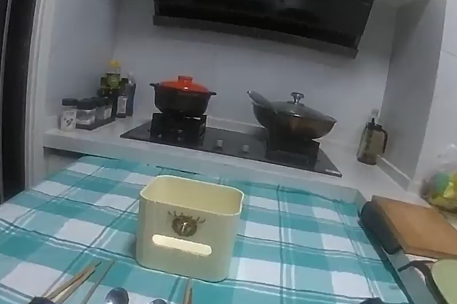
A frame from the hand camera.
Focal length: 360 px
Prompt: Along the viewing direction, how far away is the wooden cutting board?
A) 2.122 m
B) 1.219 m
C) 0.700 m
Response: C)

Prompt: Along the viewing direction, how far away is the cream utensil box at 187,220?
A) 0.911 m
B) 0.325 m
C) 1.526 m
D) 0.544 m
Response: D)

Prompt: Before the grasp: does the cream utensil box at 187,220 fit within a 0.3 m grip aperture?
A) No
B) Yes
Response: B)

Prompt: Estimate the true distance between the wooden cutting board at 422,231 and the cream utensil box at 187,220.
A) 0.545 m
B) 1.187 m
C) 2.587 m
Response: A)

